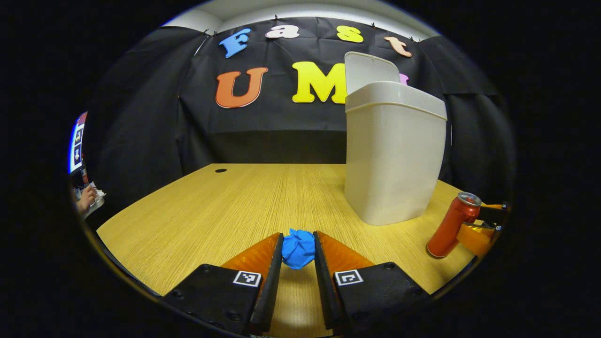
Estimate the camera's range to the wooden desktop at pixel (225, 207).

29.2 centimetres

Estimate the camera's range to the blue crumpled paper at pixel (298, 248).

11.8 centimetres

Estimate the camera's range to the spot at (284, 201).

33.6 centimetres

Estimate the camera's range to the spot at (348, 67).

29.0 centimetres

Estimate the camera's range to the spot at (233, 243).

18.8 centimetres

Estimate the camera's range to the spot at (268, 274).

7.0 centimetres

